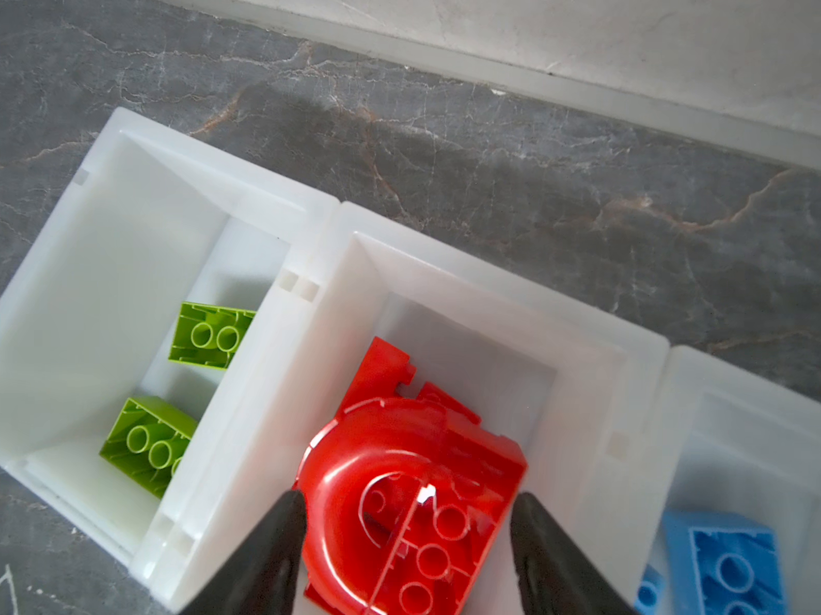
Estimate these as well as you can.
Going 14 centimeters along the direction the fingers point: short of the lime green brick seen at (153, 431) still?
no
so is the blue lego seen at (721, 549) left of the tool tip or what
no
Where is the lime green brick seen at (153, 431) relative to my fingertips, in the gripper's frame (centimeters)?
It's 13.4 centimeters to the left, 4.9 centimeters down and 7.7 centimeters forward in the gripper's frame.
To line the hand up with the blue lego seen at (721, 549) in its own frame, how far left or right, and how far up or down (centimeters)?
In the end effector's frame, pointing the fingers straight at the blue lego seen at (721, 549) calls for a shift of 12.9 centimeters to the right and 5.8 centimeters down.
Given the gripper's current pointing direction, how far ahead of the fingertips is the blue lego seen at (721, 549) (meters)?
Around 0.022 meters forward.
